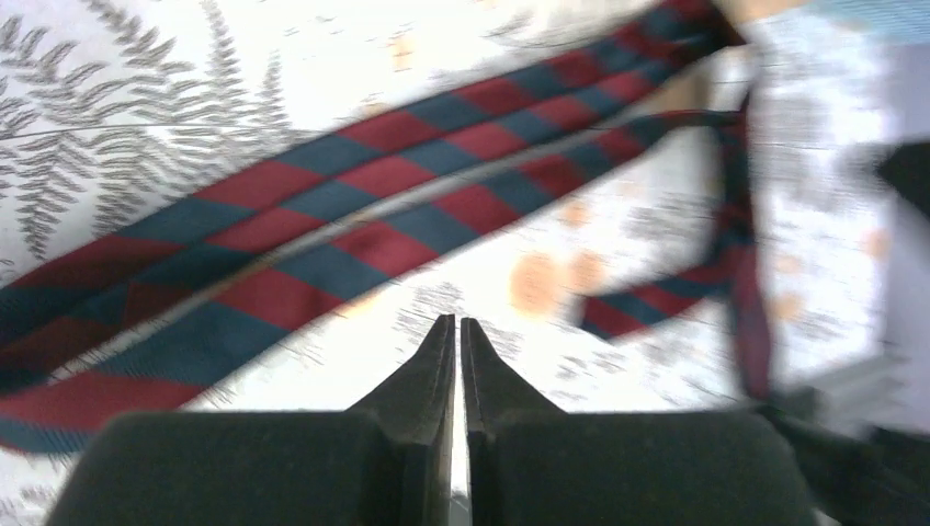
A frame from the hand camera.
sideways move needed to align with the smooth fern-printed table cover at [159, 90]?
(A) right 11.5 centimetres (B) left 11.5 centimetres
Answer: B
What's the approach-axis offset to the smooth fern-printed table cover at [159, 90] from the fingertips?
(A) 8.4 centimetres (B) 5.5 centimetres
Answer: A
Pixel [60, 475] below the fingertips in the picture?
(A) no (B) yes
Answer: B
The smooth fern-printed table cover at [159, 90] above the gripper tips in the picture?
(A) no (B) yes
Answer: B
